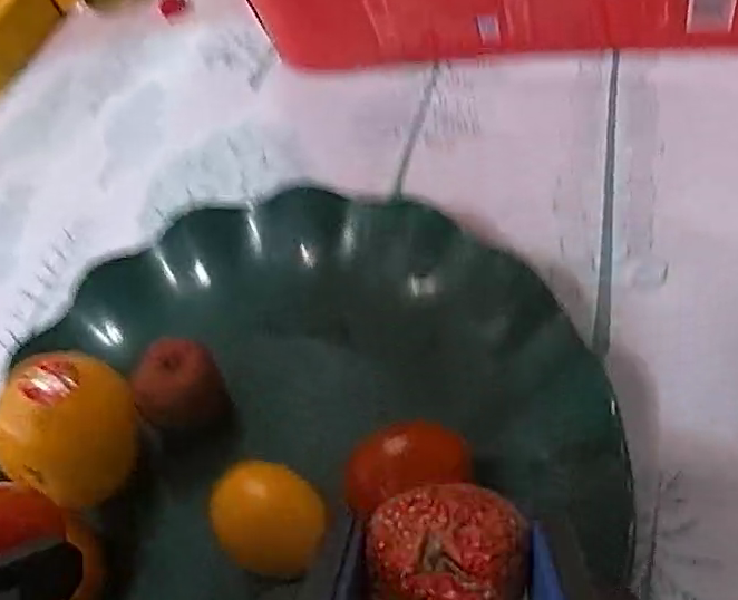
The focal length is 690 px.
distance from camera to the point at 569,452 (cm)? roughly 17.9 cm
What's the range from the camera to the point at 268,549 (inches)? roughly 7.0 in
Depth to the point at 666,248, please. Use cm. roughly 22.8 cm
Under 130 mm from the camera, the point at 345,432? nope
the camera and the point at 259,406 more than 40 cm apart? nope
